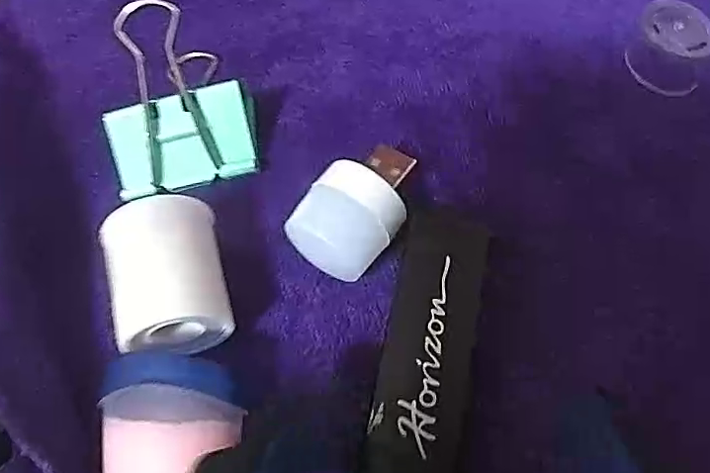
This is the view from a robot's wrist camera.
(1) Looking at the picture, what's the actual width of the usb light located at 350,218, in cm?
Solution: About 2.4 cm
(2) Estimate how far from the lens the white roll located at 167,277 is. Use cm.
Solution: About 12.6 cm
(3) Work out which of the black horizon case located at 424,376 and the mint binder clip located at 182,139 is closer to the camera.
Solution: The black horizon case
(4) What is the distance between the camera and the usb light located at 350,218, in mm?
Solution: About 139 mm
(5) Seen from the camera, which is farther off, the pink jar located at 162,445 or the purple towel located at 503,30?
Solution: The purple towel
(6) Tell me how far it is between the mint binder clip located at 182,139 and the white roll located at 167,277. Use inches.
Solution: About 1.9 in
